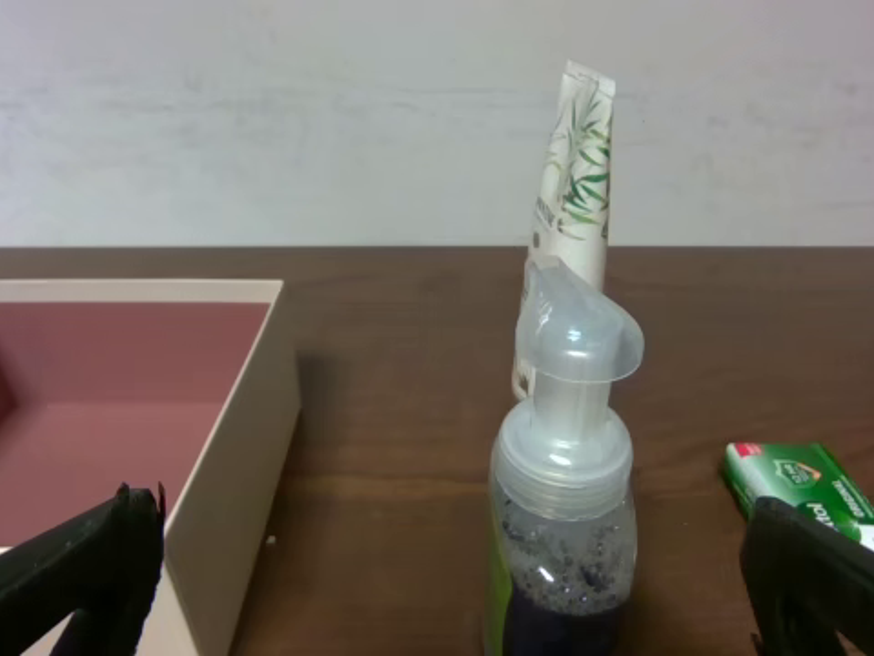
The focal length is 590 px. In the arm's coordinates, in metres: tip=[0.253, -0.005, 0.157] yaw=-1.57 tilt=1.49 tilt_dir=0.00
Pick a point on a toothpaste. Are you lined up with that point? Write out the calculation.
Toothpaste: at (792, 472)
Going straight down, the gripper lands: below the image
Error right in the image ≈ 0.170 m
Error up in the image ≈ 0.161 m
Image right, in the arm's axes = (cos(yaw), sin(yaw)) = (cos(-1.57), sin(-1.57)) = (0.001, -1.000)
Image up, in the arm's axes = (-sin(yaw), cos(yaw)) = (1.000, 0.001)
Move = error right × image right + error up × image up = 0.170 × (0.001, -1.000) + 0.161 × (1.000, 0.001) = (0.161, -0.170) m
New position = tip + move = (0.253, -0.005) + (0.161, -0.170) = (0.414, -0.175) m
Length of the move = √(0.161² + (-0.170)²) = 0.234 m
Lined up (within 0.02 m)? 0.234 ≥ 0.02, so no
